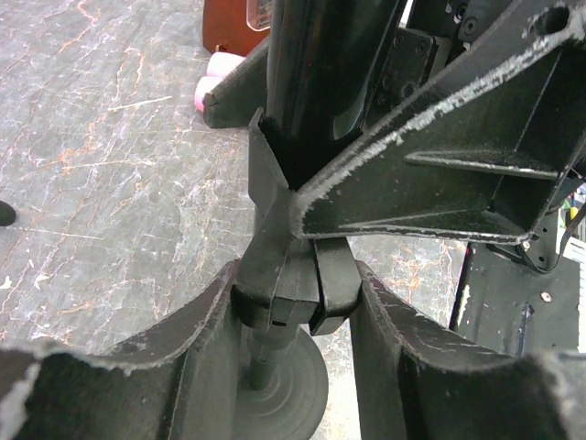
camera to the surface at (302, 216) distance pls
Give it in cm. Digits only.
10.2
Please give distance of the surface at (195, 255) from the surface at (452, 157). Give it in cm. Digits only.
28.5
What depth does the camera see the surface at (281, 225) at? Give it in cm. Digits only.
12.2
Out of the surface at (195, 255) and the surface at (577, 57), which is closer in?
surface at (577, 57)
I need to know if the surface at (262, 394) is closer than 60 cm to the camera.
Yep
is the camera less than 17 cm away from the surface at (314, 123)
Yep
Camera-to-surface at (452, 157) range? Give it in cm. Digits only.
10.9
